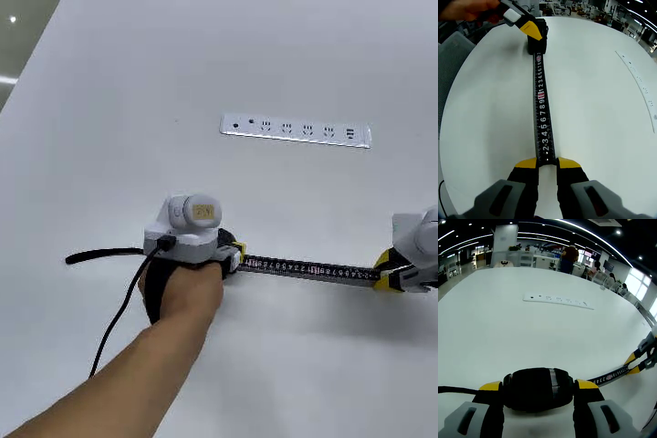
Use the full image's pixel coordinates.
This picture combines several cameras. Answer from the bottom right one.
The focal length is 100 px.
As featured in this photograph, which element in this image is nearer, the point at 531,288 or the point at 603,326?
the point at 603,326

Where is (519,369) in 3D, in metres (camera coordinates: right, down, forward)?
(-0.049, 0.071, 0.154)

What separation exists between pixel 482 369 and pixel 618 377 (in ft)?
0.991

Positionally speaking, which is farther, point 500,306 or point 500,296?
point 500,296

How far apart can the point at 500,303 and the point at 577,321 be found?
0.245 meters

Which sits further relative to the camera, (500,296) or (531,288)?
(531,288)

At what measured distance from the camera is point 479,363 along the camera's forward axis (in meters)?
0.139

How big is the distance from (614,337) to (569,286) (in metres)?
0.380

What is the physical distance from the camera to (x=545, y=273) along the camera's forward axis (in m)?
0.628

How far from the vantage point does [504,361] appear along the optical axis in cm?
15.7

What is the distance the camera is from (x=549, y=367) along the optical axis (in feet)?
0.557

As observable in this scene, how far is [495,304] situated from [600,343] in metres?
0.336

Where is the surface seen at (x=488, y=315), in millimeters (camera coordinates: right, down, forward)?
(-159, -38, 226)

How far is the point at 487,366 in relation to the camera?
141 millimetres

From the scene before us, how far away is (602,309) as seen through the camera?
416 mm

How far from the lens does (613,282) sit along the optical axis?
2.529 meters

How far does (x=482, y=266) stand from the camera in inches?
129.09

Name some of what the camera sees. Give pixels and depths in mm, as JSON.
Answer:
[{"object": "black tape measure case", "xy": [537, 388], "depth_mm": 69}]
